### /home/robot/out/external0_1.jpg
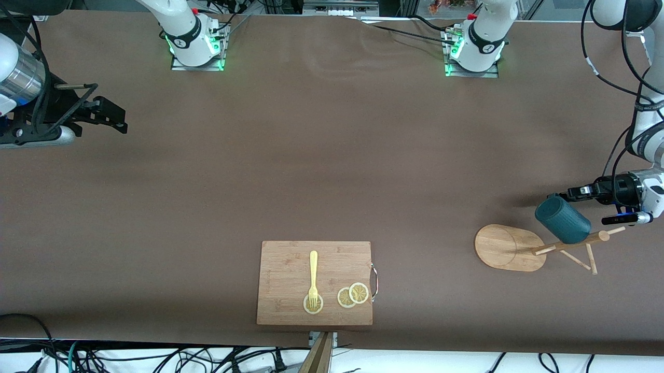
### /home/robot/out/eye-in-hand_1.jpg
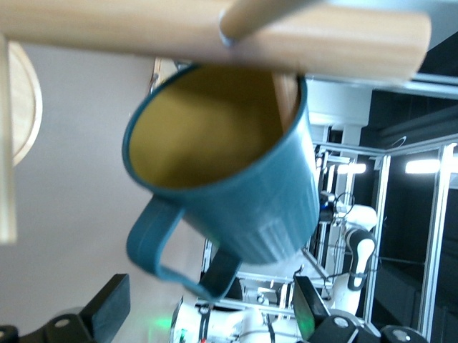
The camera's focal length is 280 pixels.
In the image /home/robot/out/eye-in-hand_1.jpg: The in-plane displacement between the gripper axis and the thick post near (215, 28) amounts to 5 mm right and 117 mm up.
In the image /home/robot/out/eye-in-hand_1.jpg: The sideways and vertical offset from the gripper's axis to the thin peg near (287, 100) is 33 mm right and 97 mm up.
